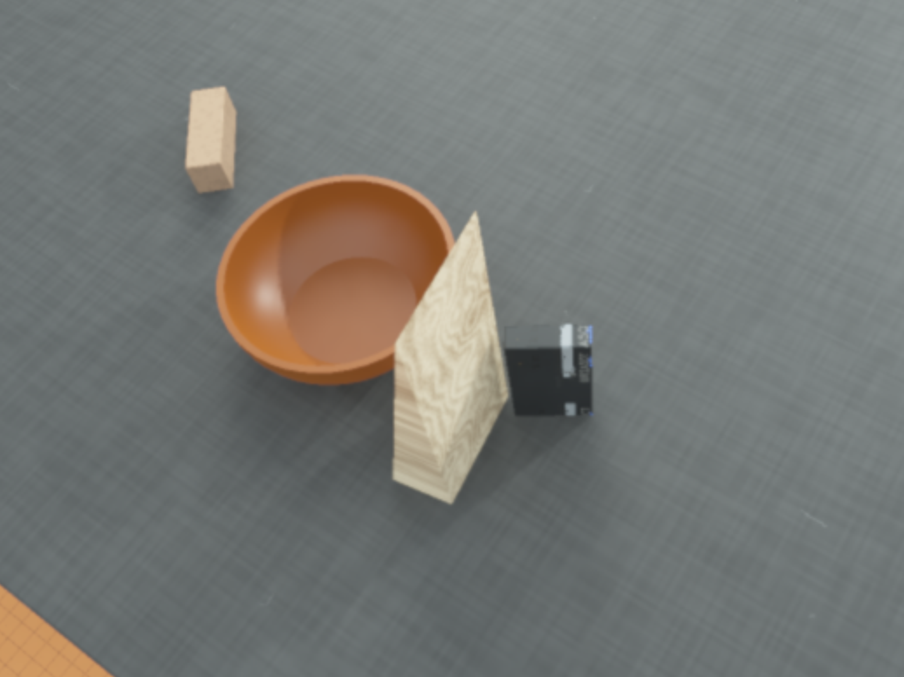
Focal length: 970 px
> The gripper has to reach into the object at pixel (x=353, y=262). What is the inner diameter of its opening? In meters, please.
0.14
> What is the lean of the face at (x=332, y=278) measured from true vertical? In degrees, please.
90
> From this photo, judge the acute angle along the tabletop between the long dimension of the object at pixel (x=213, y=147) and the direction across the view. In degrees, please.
85
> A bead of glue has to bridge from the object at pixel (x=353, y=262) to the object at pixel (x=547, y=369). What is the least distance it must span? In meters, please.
0.05
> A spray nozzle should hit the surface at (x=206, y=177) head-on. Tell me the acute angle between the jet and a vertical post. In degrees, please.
90
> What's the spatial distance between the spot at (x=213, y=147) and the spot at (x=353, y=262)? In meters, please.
0.14
